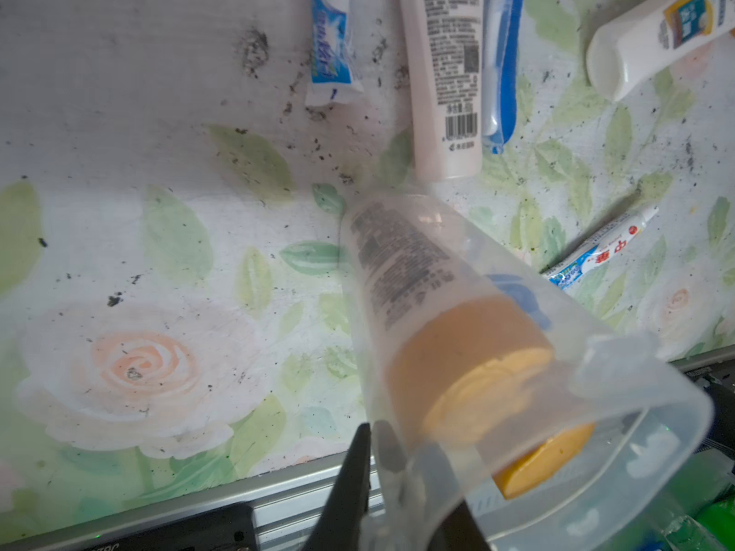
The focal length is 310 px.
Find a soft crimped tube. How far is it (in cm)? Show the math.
Location: (611, 238)
Edges: (553, 283), (656, 206)
Size in the image = sqrt((656 - 553)**2 + (283 - 206)**2) = 129 px
True size ~ 9.2 cm
Depth = focal length * true size / size in the image = 310 * 9.2 / 129 = 22.1 cm
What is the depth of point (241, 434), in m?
0.200
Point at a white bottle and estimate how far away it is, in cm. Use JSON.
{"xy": [443, 24], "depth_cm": 13.3}
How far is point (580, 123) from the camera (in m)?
0.204
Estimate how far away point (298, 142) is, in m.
0.153
